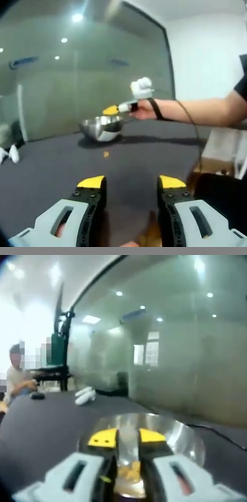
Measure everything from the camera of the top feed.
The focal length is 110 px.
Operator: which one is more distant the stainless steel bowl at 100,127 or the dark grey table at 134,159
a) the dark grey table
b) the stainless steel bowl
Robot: b
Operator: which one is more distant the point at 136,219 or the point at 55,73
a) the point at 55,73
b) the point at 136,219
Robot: a
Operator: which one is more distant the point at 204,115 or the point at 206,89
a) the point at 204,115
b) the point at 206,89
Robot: b
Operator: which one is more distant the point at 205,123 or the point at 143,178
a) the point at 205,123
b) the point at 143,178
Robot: a
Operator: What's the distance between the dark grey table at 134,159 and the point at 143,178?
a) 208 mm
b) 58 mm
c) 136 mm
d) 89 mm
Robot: d
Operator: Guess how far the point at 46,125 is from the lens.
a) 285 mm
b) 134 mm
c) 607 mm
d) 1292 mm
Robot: c
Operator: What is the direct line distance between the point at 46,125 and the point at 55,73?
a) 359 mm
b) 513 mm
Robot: a
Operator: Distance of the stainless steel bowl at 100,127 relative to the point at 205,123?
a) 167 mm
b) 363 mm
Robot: b
